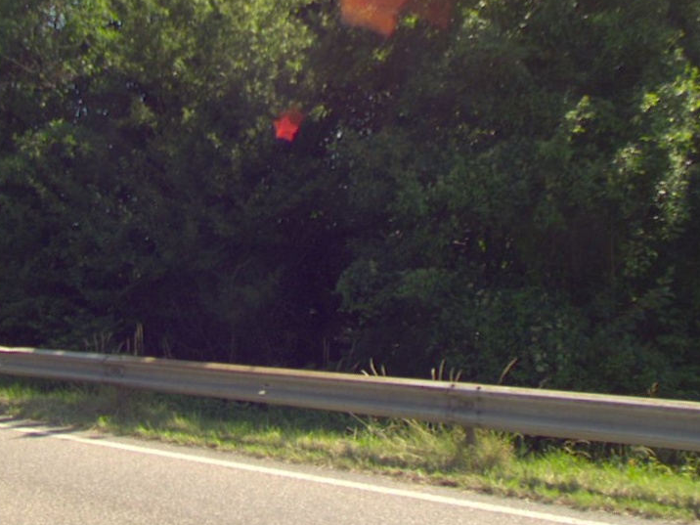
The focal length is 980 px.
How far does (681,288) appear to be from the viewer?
14.2 metres

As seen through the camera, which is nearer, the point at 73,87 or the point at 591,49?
the point at 591,49

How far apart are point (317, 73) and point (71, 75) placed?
6721 millimetres

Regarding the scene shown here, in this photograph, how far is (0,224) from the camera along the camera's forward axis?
1742cm

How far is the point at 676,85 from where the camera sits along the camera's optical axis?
12524 millimetres

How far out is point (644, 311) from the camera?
47.4ft

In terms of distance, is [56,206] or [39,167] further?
[39,167]

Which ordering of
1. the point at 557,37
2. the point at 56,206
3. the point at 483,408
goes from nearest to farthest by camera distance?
the point at 483,408 < the point at 557,37 < the point at 56,206

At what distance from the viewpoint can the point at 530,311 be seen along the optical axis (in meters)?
12.6

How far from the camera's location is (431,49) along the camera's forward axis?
14.8 m

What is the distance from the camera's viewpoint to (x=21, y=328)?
18.1 meters

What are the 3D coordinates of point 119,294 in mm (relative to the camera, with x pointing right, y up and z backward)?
(-3985, -544, -16488)

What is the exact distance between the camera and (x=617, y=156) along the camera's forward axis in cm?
1275

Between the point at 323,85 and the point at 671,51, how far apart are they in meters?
4.95

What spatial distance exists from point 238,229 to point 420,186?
10.8ft

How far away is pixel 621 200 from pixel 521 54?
2170mm

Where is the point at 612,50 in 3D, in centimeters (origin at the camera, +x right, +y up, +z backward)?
(338, 272, -1363)

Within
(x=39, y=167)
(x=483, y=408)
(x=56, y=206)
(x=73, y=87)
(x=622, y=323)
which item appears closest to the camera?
(x=483, y=408)

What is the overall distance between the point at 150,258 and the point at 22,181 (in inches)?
152

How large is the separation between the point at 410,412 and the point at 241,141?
847 centimetres

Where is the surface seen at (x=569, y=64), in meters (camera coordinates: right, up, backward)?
(2.86, 2.58, -13.73)

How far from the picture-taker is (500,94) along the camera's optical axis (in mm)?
13628

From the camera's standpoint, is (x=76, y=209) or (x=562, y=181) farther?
(x=76, y=209)
